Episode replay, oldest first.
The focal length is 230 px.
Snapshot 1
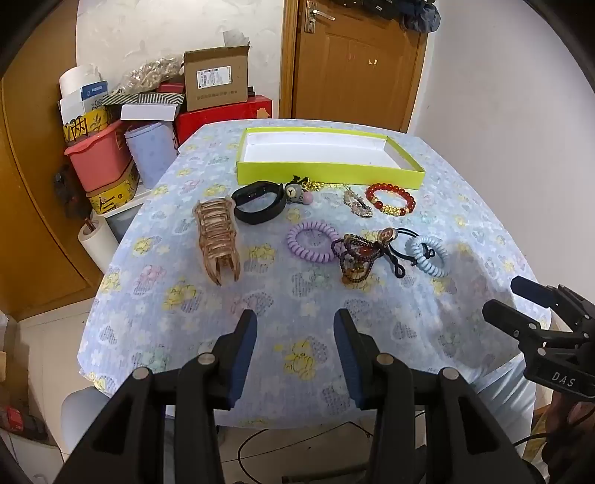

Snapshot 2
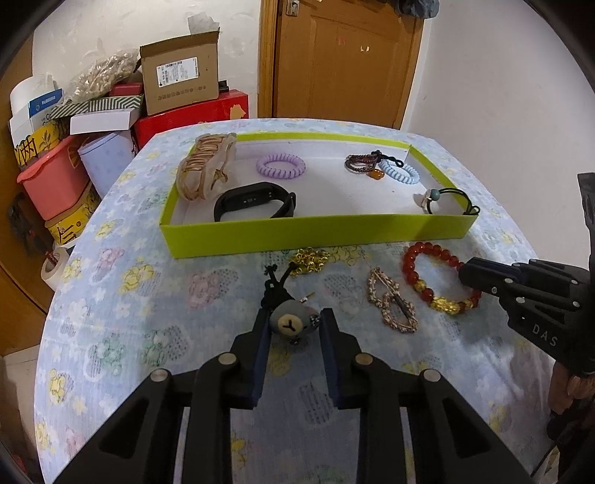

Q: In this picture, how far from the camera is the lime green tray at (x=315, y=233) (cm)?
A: 15.4 centimetres
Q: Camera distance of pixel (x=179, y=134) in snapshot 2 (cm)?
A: 31.9 centimetres
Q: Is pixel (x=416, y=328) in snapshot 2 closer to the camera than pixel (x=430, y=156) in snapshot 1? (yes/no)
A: yes
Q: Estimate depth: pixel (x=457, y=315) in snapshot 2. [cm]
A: 13.7 centimetres
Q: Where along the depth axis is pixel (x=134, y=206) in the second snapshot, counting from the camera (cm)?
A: 19.2 centimetres
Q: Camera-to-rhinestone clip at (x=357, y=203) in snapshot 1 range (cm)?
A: 27.1 centimetres
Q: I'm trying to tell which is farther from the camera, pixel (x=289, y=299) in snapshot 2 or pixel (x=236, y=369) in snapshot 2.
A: pixel (x=289, y=299) in snapshot 2
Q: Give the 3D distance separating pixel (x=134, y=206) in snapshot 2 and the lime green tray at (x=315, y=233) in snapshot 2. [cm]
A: 18.9 centimetres
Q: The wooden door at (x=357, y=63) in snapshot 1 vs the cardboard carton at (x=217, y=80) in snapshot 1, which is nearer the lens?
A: the cardboard carton
